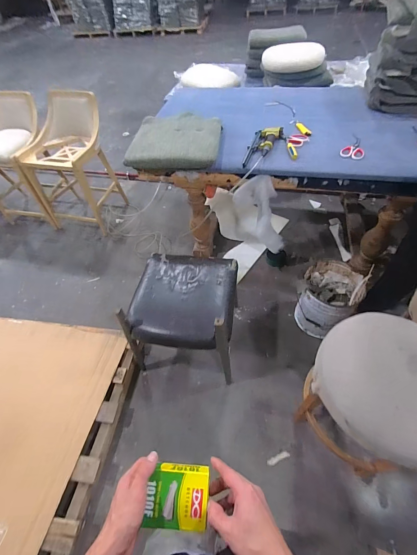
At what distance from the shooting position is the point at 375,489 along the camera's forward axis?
1.082 metres

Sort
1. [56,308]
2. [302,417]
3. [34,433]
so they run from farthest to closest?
1. [56,308]
2. [34,433]
3. [302,417]

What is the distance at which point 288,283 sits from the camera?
177.8 centimetres

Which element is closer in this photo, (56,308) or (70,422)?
(70,422)

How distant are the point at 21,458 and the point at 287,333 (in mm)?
1387

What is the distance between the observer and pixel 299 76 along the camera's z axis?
1.985 meters

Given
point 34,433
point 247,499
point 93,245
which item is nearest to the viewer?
point 247,499

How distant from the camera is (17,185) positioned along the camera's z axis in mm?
2313

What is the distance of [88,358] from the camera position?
4.674 feet

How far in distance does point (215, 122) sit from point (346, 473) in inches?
67.79

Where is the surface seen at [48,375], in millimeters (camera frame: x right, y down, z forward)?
(-821, 504, 1402)

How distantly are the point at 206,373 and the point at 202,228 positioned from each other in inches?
36.52

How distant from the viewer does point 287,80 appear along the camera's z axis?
202.9cm

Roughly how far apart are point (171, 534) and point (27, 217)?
8.155 ft

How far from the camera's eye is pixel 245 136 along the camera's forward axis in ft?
4.651

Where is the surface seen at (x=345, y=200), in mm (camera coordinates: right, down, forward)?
(1116, -625, 2219)

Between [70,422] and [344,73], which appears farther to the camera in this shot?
[344,73]

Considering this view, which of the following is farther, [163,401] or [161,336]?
[163,401]

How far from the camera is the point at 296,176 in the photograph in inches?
50.09

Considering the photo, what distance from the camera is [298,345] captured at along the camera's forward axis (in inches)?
59.86

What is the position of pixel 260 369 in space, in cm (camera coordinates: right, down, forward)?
(28.0, 49.8, 146.7)

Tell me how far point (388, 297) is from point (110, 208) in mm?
2036

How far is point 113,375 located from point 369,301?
139.3 centimetres
